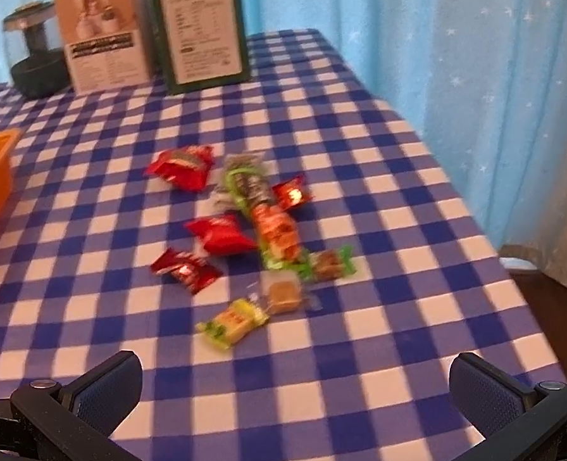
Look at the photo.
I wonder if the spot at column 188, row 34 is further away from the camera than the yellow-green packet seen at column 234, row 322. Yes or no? yes
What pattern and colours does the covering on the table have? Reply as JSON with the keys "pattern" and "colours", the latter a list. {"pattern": "checked", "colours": ["blue", "white"]}
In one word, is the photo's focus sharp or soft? Soft
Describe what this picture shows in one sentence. A small group of wrapped sweets or snacks in red, yellow, green and clear packaging lies on a checked tablecloth, with two dark gripper fingers at the bottom corners and a light blue curtain behind.
